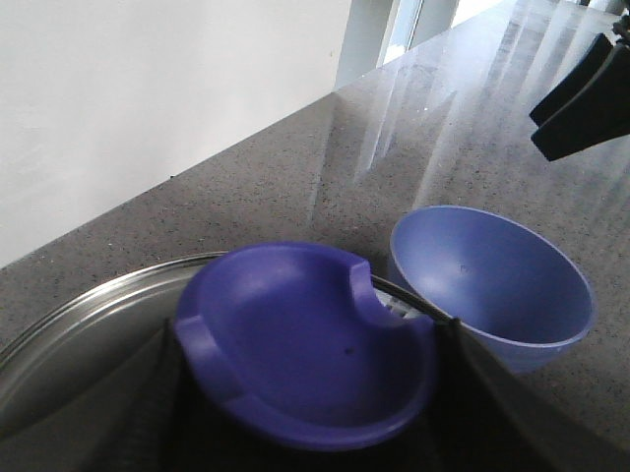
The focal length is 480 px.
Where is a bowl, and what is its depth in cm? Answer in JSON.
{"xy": [293, 346], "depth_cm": 11.8}
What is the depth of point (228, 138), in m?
0.55
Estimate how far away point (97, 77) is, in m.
0.36
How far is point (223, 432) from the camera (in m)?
0.12
